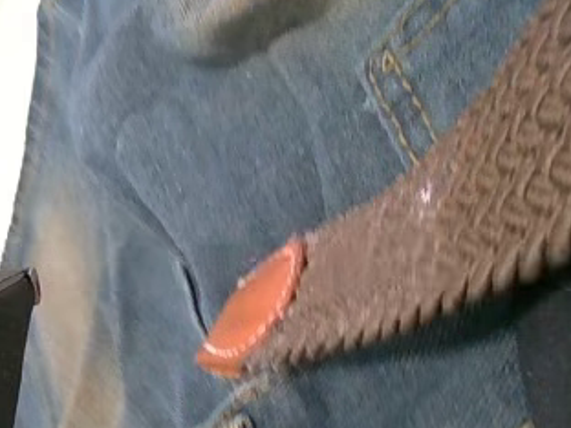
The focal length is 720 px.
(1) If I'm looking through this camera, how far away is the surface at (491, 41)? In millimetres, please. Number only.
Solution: 105
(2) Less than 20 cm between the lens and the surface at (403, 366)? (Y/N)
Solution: Y
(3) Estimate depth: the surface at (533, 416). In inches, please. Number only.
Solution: 3.7
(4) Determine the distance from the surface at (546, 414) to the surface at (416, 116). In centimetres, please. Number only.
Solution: 4.9
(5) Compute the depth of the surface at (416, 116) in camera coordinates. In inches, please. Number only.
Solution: 4.5
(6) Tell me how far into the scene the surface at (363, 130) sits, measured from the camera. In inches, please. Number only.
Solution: 4.9
